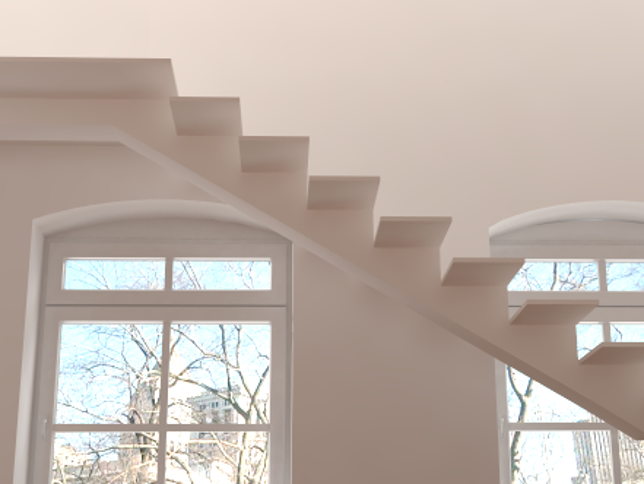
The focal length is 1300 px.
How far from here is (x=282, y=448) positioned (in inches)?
260

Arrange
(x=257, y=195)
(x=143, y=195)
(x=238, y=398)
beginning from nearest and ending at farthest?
1. (x=257, y=195)
2. (x=143, y=195)
3. (x=238, y=398)

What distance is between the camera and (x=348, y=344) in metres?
6.41

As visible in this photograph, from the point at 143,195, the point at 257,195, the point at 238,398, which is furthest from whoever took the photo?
the point at 238,398

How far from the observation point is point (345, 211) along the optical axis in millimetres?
5876

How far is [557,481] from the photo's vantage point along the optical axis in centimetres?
835

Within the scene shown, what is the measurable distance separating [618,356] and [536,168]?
1.44 m

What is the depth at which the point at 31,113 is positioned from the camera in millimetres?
5953

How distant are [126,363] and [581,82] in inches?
139

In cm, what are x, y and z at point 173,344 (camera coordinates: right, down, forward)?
(-96, 66, 851)

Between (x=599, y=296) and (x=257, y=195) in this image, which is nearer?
(x=257, y=195)

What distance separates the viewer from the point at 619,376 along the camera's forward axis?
5.72 metres

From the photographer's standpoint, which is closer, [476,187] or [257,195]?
[257,195]

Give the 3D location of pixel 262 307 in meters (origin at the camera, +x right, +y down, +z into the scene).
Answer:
(-0.31, 0.34, 6.77)

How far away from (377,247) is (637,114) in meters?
1.82

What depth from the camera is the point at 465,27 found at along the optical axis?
6.85m

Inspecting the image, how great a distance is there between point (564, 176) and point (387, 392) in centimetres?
145

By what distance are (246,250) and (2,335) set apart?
131 centimetres

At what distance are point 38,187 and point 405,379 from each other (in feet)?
6.79

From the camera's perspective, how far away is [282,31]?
268 inches

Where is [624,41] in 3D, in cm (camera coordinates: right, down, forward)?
(162, -107, 685)

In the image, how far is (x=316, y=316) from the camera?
6.43m

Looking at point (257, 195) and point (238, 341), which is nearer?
point (257, 195)
